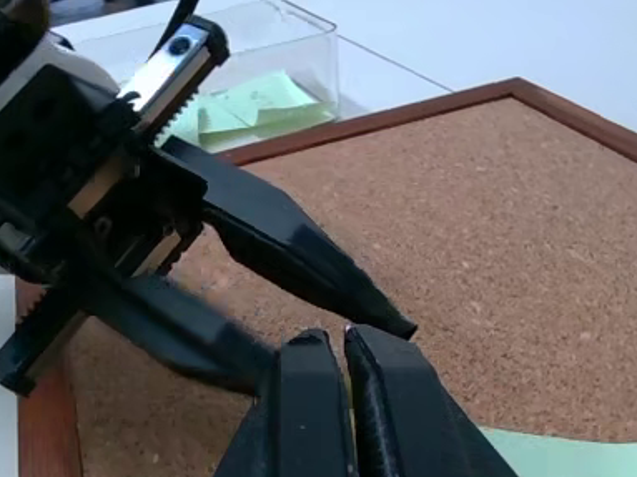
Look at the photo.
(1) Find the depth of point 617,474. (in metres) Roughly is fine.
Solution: 0.17 metres.
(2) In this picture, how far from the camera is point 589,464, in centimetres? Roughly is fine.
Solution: 17 centimetres.
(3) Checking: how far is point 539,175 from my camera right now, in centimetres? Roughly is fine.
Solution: 30 centimetres.
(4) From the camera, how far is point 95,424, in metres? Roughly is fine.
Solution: 0.19 metres.
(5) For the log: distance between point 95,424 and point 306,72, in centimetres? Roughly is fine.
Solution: 25 centimetres.
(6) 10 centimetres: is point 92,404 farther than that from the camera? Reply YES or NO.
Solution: YES.
